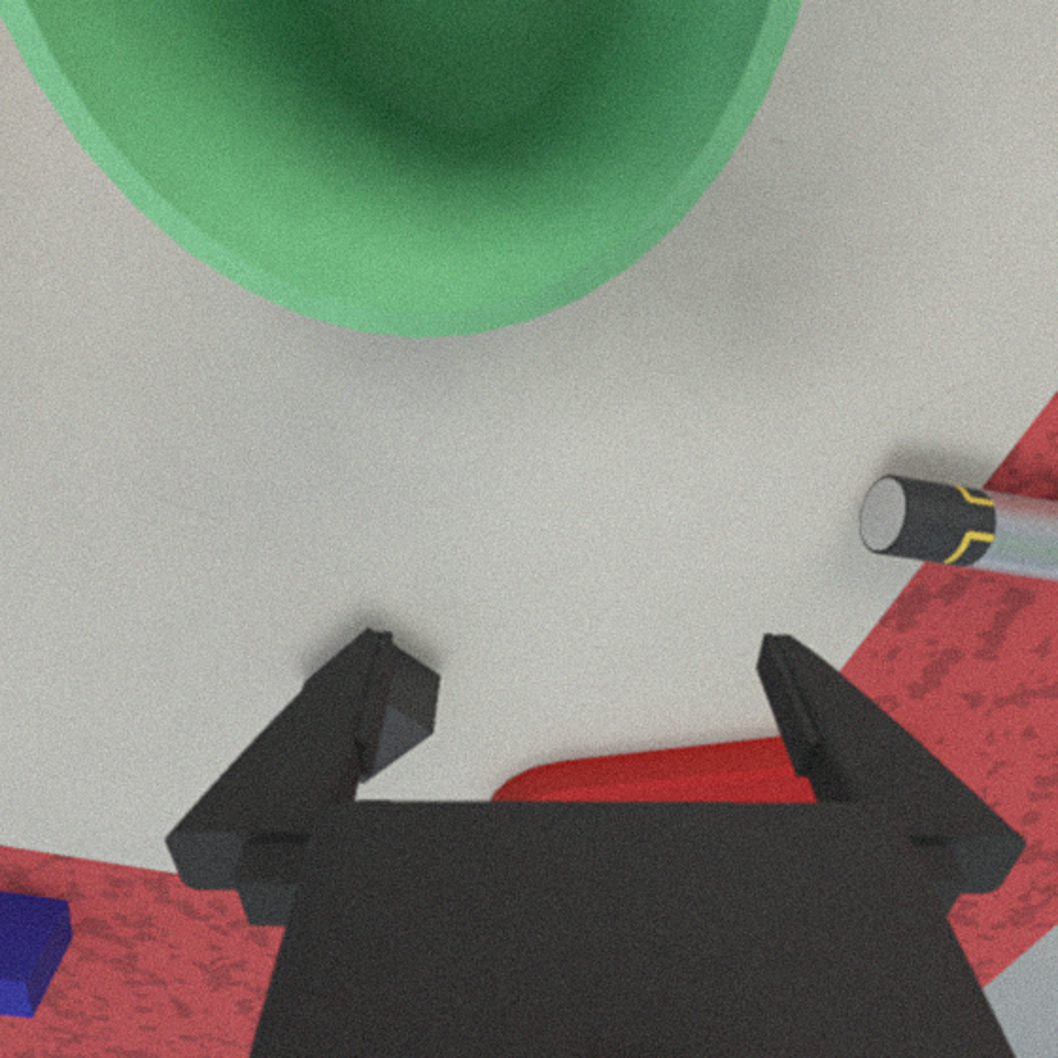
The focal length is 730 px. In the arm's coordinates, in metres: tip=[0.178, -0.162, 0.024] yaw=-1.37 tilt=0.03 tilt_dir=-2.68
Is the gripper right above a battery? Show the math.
Battery: pixel (960, 528)
Spot straight below the gripper: (561, 469)
Gap right in the picture: about 0.098 m
Gap up in the picture: about -0.005 m
Picture right, in the arm's axes = (cos(yaw), sin(yaw)) = (cos(-1.37), sin(-1.37)) = (0.199, -0.980)
Picture up, in the arm's axes = (-sin(yaw), cos(yaw)) = (0.980, 0.199)
Move = gap right * picture right + gap up * picture up = 0.098 * (0.199, -0.980) + (-0.005) * (0.980, 0.199) = (0.015, -0.097) m
Goal = tip + move = (0.178, -0.162) + (0.015, -0.097) = (0.193, -0.259) m
Length of the move = sqrt(0.015^2 + (-0.097)^2) = 0.098 m
Lined up (within 0.02 m)? 0.098 >= 0.02, so no
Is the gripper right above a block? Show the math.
Block: pixel (31, 949)
Spot straight below the gripper: (561, 469)
Gap right in the picture: about -0.207 m
Gap up in the picture: about -0.211 m
Picture right, in the arm's axes = (cos(yaw), sin(yaw)) = (cos(-1.37), sin(-1.37)) = (0.199, -0.980)
Picture up, in the arm's axes = (-sin(yaw), cos(yaw)) = (0.980, 0.199)
Move = gap right * picture right + gap up * picture up = -0.207 * (0.199, -0.980) + (-0.211) * (0.980, 0.199) = (-0.248, 0.161) m
Goal = tip + move = (0.178, -0.162) + (-0.248, 0.161) = (-0.070, -0.001) m
Length of the move = sqrt((-0.248)^2 + 0.161^2) = 0.296 m
Lined up (within 0.02 m)? 0.296 >= 0.02, so no
